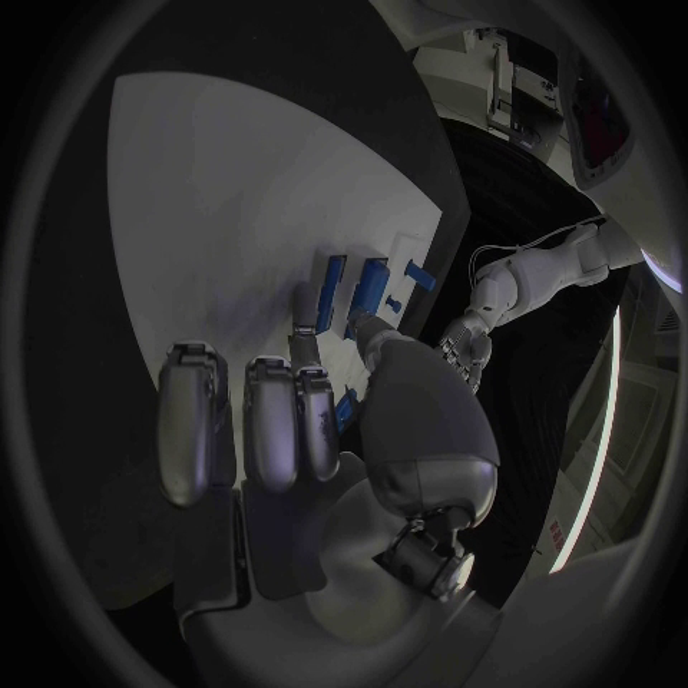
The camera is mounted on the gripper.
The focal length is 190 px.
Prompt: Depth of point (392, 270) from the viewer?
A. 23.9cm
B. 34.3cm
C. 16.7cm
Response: A. 23.9cm

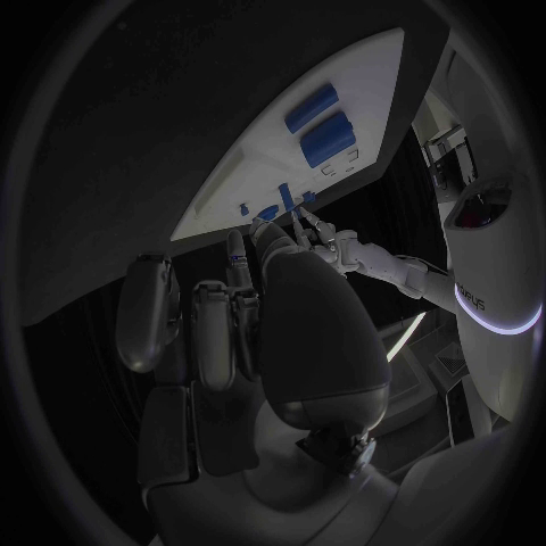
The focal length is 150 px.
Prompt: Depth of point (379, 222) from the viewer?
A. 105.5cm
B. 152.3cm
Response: A. 105.5cm

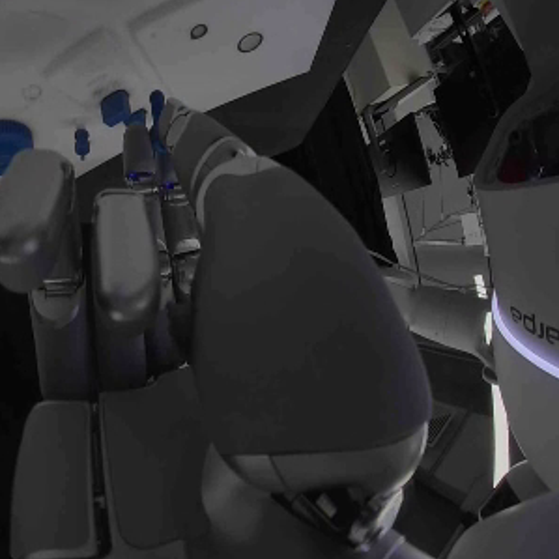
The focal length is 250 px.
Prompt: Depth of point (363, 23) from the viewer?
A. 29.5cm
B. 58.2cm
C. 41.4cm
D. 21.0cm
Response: D. 21.0cm

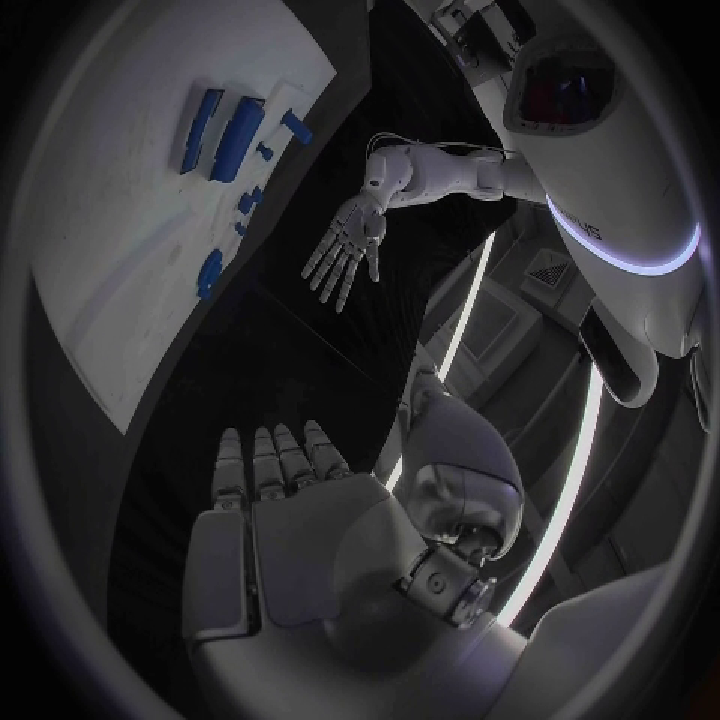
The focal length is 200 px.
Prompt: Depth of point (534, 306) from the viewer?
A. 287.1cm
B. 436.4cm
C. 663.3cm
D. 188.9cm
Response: D. 188.9cm

